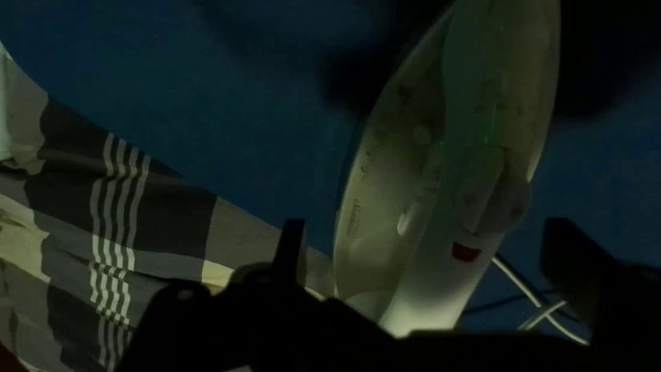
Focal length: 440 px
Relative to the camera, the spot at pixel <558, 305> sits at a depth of 344 millimeters.
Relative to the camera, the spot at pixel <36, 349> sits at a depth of 530 millimeters.
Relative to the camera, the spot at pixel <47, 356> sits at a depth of 529 millimeters.
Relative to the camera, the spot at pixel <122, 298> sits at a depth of 442 millimeters.
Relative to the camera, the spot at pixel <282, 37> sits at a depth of 267 millimeters.
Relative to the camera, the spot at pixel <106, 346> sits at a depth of 489 millimeters.
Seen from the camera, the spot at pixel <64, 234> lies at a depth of 403 millimeters.
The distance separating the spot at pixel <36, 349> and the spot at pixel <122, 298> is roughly 184 millimeters.
